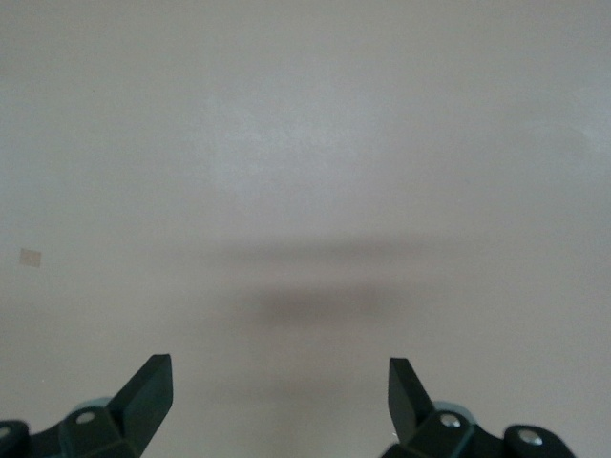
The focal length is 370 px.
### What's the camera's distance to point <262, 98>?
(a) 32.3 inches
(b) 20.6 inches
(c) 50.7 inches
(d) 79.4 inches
b

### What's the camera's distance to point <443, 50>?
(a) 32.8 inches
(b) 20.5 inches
b

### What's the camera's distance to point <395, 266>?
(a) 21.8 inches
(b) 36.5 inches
a

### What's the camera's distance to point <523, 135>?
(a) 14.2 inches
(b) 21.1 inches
b

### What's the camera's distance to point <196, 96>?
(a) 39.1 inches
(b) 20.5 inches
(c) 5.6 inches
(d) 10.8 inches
b

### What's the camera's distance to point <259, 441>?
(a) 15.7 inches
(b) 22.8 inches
b

